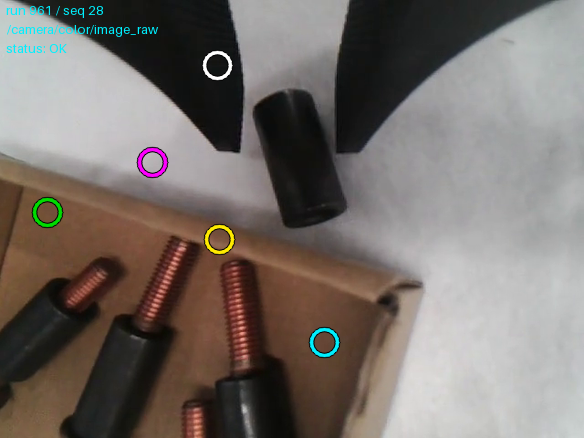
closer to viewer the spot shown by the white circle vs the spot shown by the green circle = spot shown by the white circle
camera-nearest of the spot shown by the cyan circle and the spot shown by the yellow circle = spot shown by the yellow circle
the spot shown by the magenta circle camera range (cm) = 15.6
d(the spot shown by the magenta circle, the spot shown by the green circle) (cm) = 4.6
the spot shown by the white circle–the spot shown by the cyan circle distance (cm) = 7.7
